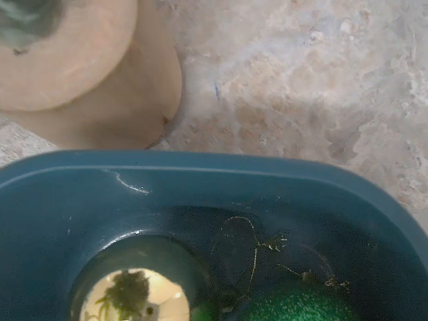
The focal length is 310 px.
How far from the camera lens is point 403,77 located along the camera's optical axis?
0.16 metres

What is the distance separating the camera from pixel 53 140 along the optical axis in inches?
6.19

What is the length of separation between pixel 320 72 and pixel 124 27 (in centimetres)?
9.5

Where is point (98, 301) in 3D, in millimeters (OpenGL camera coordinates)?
(-39, -46, -110)

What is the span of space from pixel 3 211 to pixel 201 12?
131 millimetres

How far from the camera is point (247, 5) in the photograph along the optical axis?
18.6 centimetres

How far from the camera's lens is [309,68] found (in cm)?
17.1

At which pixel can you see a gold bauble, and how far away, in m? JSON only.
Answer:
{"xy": [136, 314], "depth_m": 0.106}

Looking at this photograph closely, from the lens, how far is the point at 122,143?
162mm

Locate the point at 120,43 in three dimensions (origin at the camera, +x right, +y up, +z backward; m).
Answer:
(-0.033, 0.039, -0.135)

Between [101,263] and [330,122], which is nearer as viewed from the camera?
[101,263]

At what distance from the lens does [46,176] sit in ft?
0.38

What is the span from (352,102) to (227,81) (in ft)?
0.22

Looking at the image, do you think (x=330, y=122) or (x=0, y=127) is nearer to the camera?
(x=330, y=122)

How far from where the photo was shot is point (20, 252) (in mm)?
132

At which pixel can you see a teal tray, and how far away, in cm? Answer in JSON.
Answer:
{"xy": [41, 176], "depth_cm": 11.4}

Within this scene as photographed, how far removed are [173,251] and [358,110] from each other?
117 mm

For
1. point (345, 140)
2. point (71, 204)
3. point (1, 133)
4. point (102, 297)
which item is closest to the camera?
point (102, 297)

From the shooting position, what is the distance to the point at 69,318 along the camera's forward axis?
11.4 centimetres
